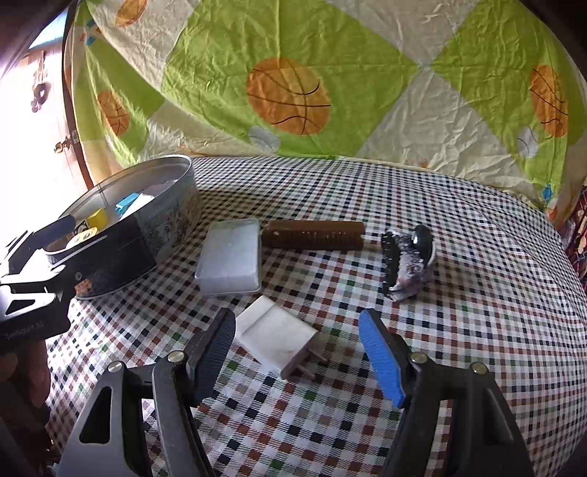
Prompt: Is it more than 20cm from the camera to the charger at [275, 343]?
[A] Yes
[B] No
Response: [B]

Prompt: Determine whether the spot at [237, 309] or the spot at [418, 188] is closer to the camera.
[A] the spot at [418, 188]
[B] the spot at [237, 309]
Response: [B]

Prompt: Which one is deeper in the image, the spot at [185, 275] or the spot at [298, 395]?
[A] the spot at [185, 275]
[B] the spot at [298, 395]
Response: [A]

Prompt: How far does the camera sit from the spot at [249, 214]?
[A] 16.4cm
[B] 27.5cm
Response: [B]

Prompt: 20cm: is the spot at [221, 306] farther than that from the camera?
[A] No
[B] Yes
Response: [A]

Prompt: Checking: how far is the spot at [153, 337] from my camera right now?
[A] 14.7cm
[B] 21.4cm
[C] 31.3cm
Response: [A]

